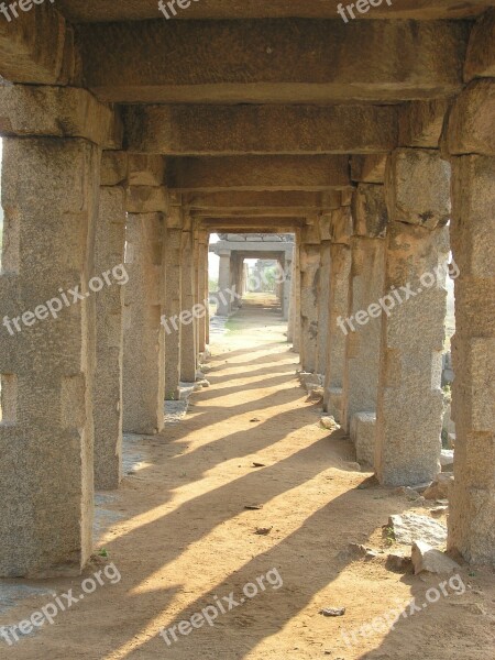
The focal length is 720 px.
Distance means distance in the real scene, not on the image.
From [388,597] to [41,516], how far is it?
261cm

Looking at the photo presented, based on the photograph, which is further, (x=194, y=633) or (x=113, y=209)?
(x=113, y=209)

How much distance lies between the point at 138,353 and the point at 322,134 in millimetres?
4764

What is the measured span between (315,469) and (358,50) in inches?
227

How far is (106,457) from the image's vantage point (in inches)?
316

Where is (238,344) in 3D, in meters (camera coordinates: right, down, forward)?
(-0.33, 0.52, 25.33)

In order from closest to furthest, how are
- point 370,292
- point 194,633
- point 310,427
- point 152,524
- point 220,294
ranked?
point 194,633 < point 152,524 < point 370,292 < point 310,427 < point 220,294

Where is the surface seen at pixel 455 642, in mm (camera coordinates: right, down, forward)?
(1283, 1927, 4430)

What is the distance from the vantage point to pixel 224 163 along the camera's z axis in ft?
31.7

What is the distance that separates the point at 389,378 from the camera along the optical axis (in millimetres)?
7938

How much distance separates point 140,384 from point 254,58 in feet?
20.9

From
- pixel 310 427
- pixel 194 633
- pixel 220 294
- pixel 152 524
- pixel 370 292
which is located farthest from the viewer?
pixel 220 294

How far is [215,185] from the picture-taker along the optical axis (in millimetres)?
9820

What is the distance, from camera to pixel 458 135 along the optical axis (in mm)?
5242

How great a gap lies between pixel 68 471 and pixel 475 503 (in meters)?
3.03

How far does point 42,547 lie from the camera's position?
538cm

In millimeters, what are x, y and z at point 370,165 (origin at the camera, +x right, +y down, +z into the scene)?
(1483, -1989, 8703)

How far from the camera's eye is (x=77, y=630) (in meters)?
4.65

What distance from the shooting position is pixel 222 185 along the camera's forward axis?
977cm

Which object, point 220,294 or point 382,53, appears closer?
point 382,53

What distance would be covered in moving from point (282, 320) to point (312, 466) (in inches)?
988

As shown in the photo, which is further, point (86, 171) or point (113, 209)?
point (113, 209)

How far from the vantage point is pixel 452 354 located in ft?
18.6
